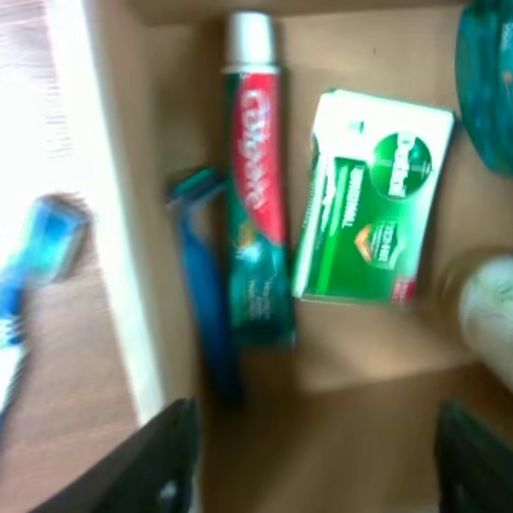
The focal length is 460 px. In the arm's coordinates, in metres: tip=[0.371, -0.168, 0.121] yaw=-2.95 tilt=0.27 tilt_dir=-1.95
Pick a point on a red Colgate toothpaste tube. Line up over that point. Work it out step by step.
Red Colgate toothpaste tube: pixel (257, 227)
Spot straight below the gripper: (280, 274)
Gap right in the picture ≈ -0.010 m
Gap up in the picture ≈ 0.022 m
Picture right, in the arm's axes = (cos(yaw), sin(yaw)) = (cos(-2.95), sin(-2.95)) = (-0.982, -0.190)
Picture up, in the arm's axes = (-sin(yaw), cos(yaw)) = (0.190, -0.982)
Move = gap right · picture right + gap up · picture up = -0.010 · (-0.982, -0.190) + 0.022 · (0.190, -0.982) = (0.014, -0.020) m
Target = tip + move = (0.371, -0.168) + (0.014, -0.020) = (0.385, -0.188) m
Length of the move = √(0.014² + (-0.020)²) = 0.024 m
Lined up before moving (within 0.02 m)? 0.024 ≥ 0.02, so no
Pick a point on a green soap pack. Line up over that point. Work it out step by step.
Green soap pack: pixel (381, 137)
Spot straight below the gripper: (280, 274)
Gap right in the picture ≈ 0.040 m
Gap up in the picture ≈ 0.060 m
Picture right, in the arm's axes = (cos(yaw), sin(yaw)) = (cos(-2.95), sin(-2.95)) = (-0.982, -0.190)
Picture up, in the arm's axes = (-sin(yaw), cos(yaw)) = (0.190, -0.982)
Move = gap right · picture right + gap up · picture up = 0.040 · (-0.982, -0.190) + 0.060 · (0.190, -0.982) = (-0.028, -0.067) m
Target = tip + move = (0.371, -0.168) + (-0.028, -0.067) = (0.343, -0.235) m
Length of the move = √((-0.028)² + (-0.067)²) = 0.073 m
Lined up before moving (within 0.02 m)? 0.073 ≥ 0.02, so no
